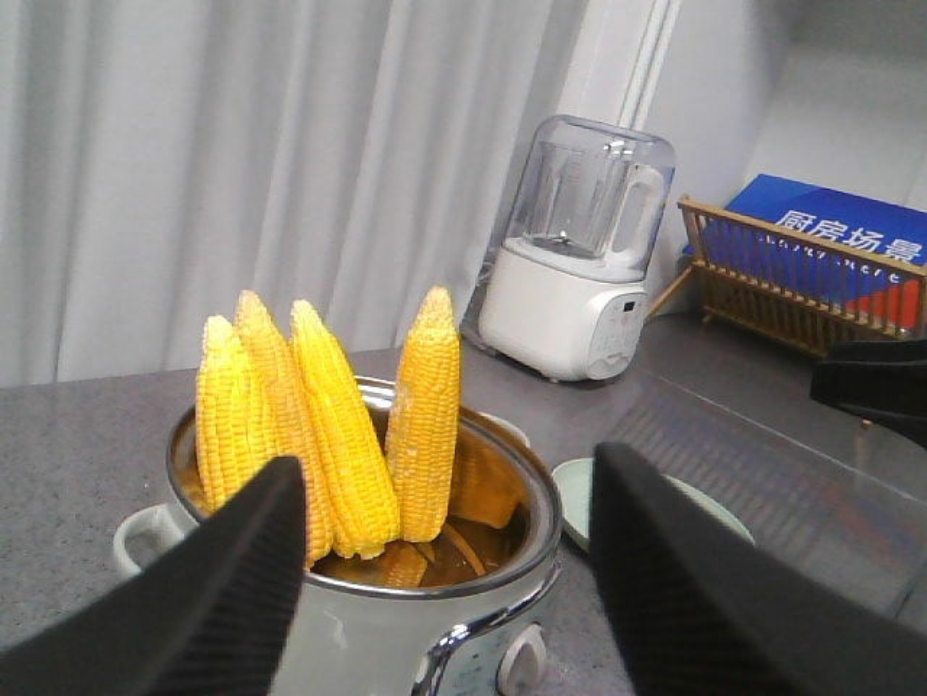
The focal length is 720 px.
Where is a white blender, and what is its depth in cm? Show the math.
Location: (565, 305)
Edge pixels: (545, 374), (616, 126)
Size in pixels = √((616 - 545)² + (374 - 126)²) = 258 px
Physical size ≈ 35.5 cm
Depth = focal length × physical size / size in pixels = 720 × 35.5 / 258 = 99.1 cm
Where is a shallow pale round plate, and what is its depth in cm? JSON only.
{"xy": [571, 474], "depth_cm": 74.3}
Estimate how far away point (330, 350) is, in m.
0.51
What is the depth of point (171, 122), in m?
0.68
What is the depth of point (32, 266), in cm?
65.7
